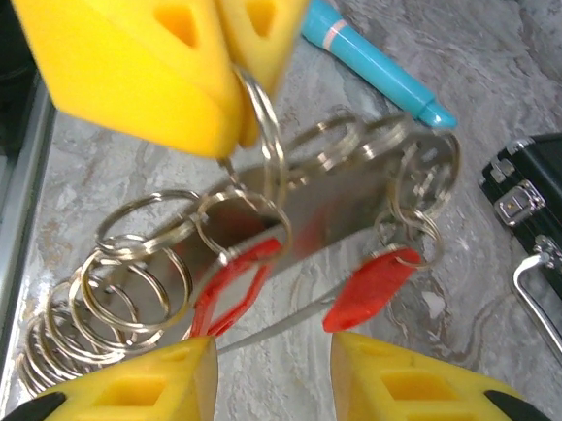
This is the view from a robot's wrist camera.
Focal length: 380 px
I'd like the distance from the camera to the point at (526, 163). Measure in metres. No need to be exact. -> about 0.33 metres
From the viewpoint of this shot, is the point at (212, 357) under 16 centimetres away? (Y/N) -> Y
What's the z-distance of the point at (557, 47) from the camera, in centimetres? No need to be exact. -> about 61 centimetres
